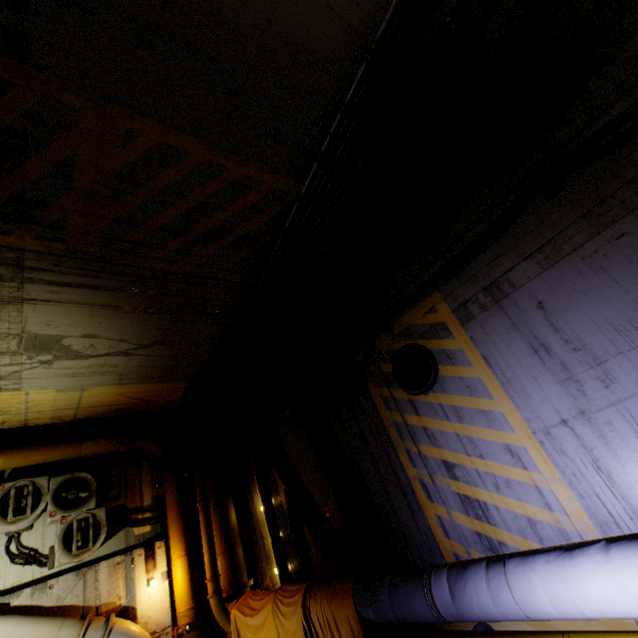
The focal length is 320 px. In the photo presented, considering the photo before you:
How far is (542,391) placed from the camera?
3883 mm

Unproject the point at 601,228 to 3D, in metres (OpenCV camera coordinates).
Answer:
(3.16, -1.01, 3.57)

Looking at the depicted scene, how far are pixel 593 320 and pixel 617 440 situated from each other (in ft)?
4.19

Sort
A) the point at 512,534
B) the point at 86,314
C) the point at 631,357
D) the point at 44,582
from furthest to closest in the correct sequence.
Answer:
the point at 44,582 → the point at 86,314 → the point at 512,534 → the point at 631,357

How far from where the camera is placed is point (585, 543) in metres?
2.73

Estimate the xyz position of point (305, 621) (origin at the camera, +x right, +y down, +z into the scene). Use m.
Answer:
(-0.21, 4.62, 4.88)

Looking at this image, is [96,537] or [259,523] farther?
[259,523]

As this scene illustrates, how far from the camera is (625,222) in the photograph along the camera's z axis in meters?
3.43

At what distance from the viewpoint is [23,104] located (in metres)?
2.77

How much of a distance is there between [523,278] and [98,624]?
30.6 feet

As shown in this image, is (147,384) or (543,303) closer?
(543,303)

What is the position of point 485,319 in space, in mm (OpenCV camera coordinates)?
(2325, 7, 4441)

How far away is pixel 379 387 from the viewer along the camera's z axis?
5.75 meters

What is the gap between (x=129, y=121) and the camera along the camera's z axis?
3133 mm

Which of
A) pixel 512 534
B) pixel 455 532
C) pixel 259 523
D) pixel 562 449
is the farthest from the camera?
pixel 259 523

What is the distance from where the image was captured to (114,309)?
5.16m

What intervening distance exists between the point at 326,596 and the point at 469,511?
2455 millimetres

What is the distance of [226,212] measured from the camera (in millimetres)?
4379

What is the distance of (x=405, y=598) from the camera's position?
3.75 metres

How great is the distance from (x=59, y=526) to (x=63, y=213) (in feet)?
21.2

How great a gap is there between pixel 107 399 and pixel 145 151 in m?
6.29

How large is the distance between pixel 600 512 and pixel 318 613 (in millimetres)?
4032

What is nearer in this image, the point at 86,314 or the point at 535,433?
the point at 535,433
